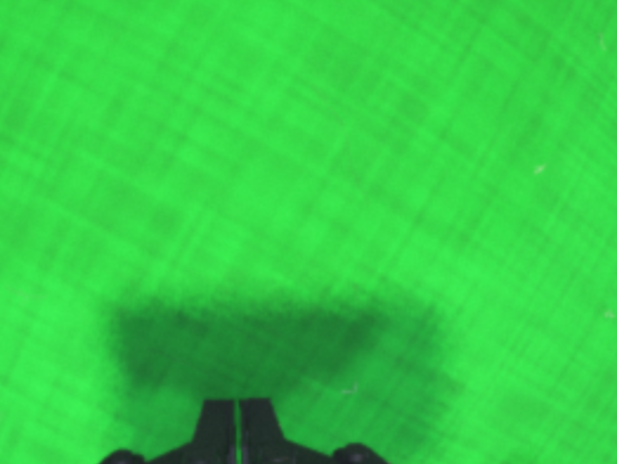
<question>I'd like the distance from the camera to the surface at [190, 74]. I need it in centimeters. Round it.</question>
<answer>Approximately 12 centimeters</answer>
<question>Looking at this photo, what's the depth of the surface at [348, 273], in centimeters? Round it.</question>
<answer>Approximately 13 centimeters</answer>
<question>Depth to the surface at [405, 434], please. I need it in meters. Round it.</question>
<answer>Approximately 0.14 meters</answer>
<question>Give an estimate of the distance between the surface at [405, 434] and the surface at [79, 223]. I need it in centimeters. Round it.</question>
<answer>Approximately 10 centimeters</answer>
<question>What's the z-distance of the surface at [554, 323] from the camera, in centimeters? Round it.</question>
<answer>Approximately 15 centimeters</answer>
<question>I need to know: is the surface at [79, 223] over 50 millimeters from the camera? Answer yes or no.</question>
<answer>Yes</answer>
